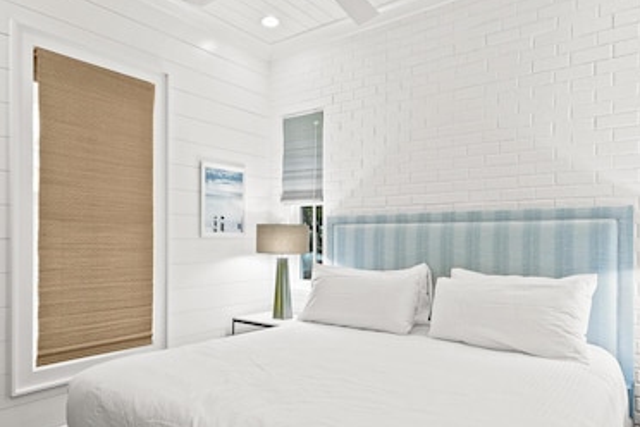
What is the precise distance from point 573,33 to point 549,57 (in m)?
0.17

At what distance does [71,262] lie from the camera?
2.92 metres

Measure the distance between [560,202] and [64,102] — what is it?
117 inches

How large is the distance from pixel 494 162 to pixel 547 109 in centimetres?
43

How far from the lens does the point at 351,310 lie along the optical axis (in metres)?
3.02

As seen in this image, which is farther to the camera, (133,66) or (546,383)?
(133,66)

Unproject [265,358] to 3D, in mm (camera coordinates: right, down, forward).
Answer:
(-242, 651, 2182)

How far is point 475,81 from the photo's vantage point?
3286mm

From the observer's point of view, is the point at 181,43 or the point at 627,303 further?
the point at 181,43

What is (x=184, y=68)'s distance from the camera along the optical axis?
11.9ft

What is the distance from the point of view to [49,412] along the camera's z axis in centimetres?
279

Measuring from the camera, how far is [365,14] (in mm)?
2549

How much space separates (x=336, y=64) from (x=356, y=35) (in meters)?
0.27

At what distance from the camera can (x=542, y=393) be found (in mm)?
1755

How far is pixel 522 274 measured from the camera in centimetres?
294

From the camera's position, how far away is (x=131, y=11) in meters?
3.27

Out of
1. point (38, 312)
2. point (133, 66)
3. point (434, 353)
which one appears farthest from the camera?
point (133, 66)

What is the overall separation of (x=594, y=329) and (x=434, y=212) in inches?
47.2

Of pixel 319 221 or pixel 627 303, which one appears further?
pixel 319 221

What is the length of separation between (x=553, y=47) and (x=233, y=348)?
2510 millimetres

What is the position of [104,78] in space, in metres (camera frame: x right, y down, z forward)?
(-1.34, -0.83, 3.11)

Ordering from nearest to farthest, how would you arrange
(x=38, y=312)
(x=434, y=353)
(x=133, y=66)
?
(x=434, y=353) < (x=38, y=312) < (x=133, y=66)

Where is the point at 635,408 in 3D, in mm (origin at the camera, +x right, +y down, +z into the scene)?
(1655, 1028, 2571)
